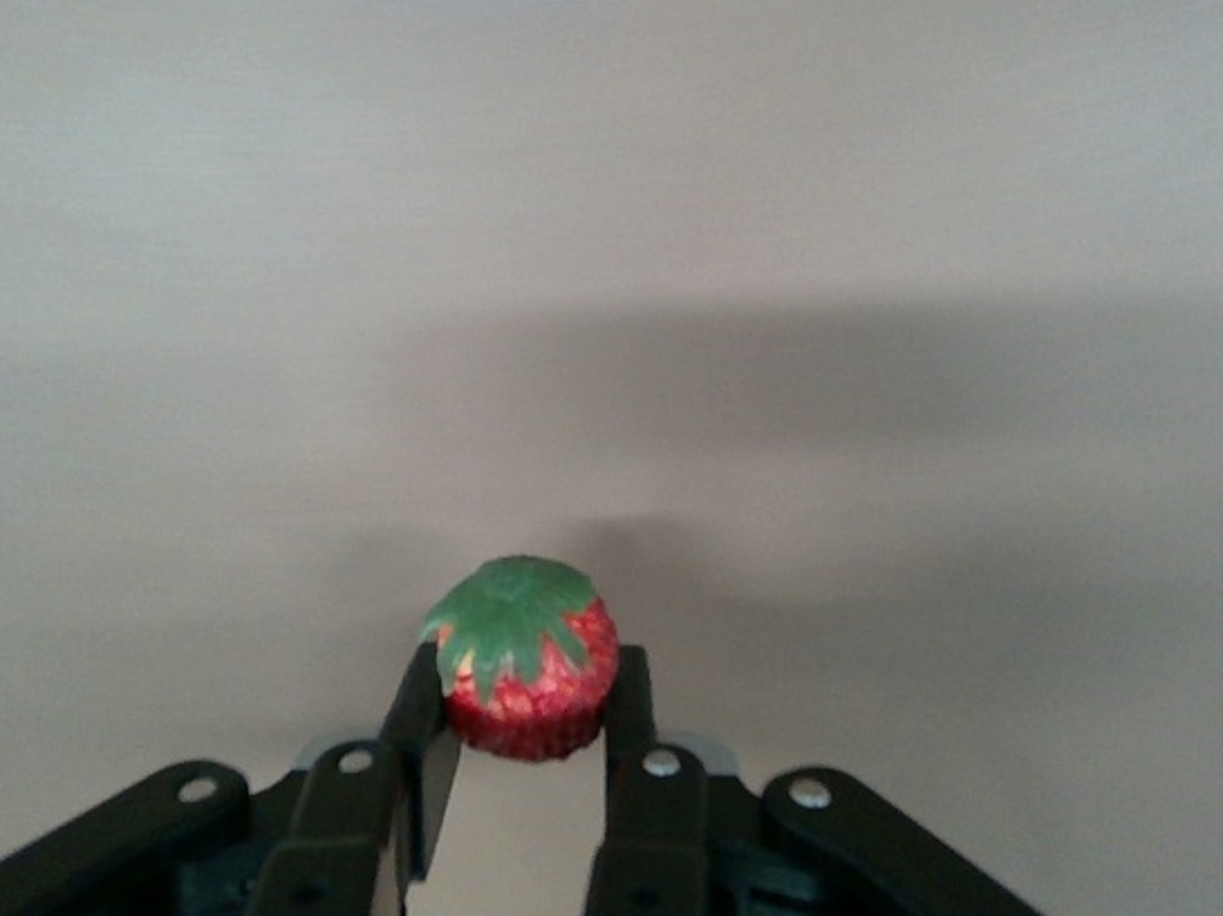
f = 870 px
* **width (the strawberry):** 1.1 inches.
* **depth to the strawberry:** 5.4 inches.
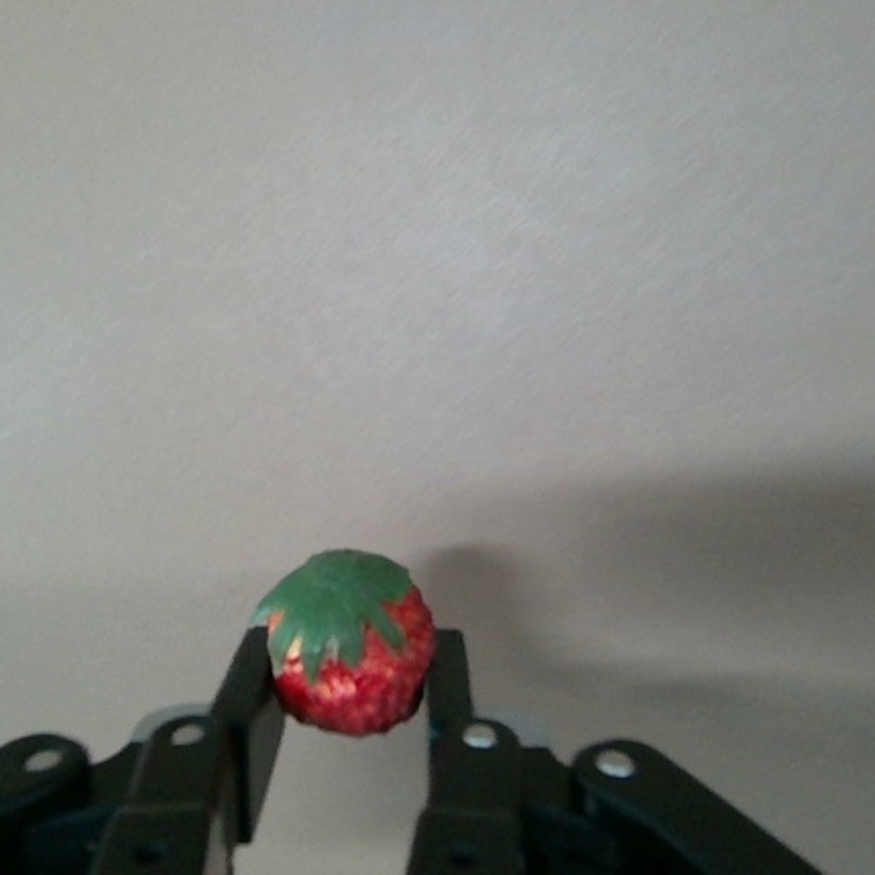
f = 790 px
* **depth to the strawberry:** 5.3 inches.
